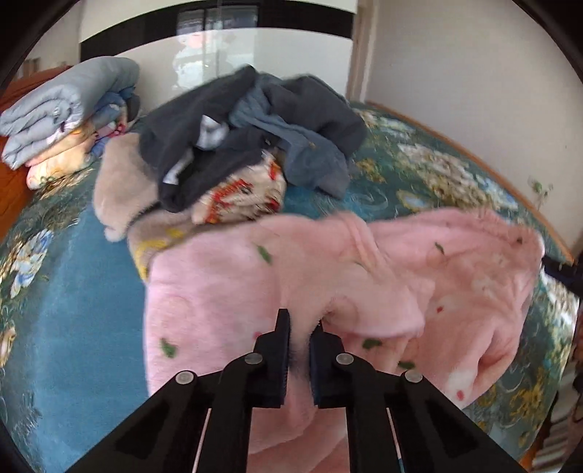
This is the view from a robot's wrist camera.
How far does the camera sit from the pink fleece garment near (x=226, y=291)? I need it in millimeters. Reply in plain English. The pink fleece garment near (x=226, y=291) lies at roughly 169 millimeters from the camera.
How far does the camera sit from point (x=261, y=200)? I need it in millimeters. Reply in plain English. Point (x=261, y=200) lies at roughly 272 millimeters from the camera.
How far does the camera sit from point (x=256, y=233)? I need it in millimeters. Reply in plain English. Point (x=256, y=233) lies at roughly 213 millimeters from the camera.
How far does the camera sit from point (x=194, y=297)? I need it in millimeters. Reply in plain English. Point (x=194, y=297) lies at roughly 163 millimeters from the camera.
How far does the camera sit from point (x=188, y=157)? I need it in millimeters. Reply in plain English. Point (x=188, y=157) lies at roughly 252 millimeters from the camera.
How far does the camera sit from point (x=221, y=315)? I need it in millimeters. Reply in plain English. Point (x=221, y=315) lies at roughly 156 millimeters from the camera.
